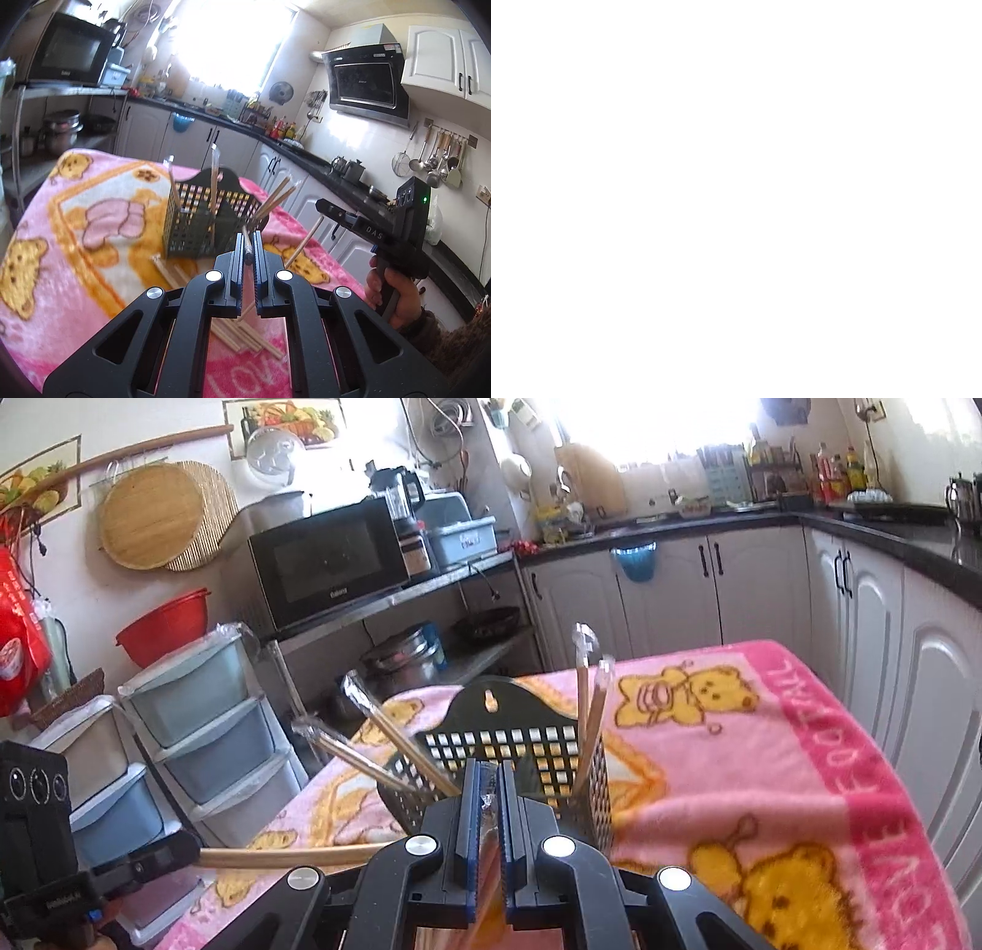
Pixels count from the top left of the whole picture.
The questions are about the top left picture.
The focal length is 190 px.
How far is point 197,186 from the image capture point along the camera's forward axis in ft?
1.088

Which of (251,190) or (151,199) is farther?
(251,190)

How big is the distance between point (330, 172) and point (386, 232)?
1.259 metres

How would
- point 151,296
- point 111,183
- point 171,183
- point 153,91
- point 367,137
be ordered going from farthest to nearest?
1. point 153,91
2. point 367,137
3. point 111,183
4. point 171,183
5. point 151,296

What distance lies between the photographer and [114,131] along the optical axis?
3.920 ft

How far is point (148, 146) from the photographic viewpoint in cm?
142.6

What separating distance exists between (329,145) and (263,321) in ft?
5.514

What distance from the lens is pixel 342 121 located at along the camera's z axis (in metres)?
1.486

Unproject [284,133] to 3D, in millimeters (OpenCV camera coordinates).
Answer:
(432, -669, 1946)

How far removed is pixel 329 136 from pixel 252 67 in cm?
122.8

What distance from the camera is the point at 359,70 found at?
1.009 metres

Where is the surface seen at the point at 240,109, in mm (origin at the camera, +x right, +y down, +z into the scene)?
(-55, -969, 1973)

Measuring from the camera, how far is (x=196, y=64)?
1704 mm

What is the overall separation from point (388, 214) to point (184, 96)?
2066 millimetres

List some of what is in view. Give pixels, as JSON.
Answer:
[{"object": "dark mesh utensil basket", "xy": [202, 224]}, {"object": "wrapped chopstick", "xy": [247, 245]}]

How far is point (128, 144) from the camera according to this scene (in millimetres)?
1361

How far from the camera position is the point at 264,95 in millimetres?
1968

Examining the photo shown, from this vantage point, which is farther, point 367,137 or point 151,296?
point 367,137
